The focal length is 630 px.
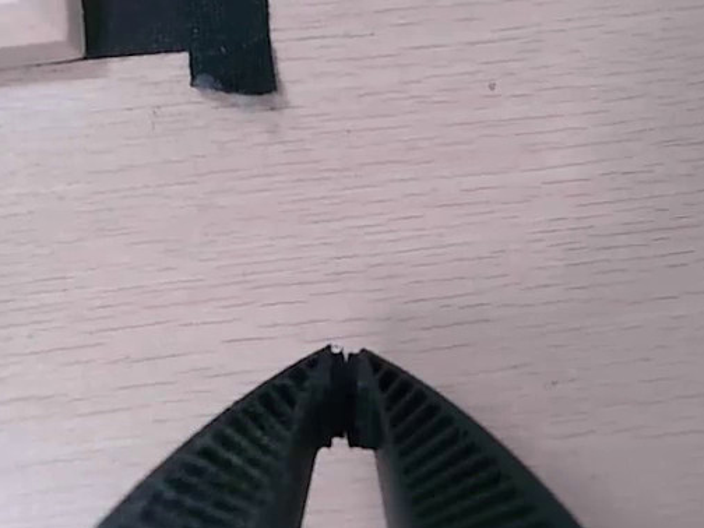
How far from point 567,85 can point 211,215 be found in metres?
0.085

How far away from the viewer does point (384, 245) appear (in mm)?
141

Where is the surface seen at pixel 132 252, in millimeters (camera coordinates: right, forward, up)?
(-49, 144, 3)

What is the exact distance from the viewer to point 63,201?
0.476 feet

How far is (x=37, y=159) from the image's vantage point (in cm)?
14.6

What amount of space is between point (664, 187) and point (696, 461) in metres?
0.061

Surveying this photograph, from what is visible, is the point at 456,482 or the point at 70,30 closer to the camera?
the point at 456,482

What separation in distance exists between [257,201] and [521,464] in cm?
8.1

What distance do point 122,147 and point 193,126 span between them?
0.054 feet

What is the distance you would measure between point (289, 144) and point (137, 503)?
8.3 centimetres

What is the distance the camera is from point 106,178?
0.476 ft

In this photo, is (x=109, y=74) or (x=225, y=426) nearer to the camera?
(x=225, y=426)

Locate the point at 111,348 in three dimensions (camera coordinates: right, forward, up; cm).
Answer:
(-5.3, 14.2, -1.9)

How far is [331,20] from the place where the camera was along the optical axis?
0.146 m

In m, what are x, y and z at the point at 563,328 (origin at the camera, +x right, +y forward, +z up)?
(0.047, 0.138, -0.014)

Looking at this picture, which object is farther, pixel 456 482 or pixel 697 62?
pixel 697 62

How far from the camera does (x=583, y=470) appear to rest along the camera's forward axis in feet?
0.446

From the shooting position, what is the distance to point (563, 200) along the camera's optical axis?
140 mm

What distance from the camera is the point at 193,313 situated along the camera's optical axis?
0.142 meters

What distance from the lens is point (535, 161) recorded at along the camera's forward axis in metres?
0.141
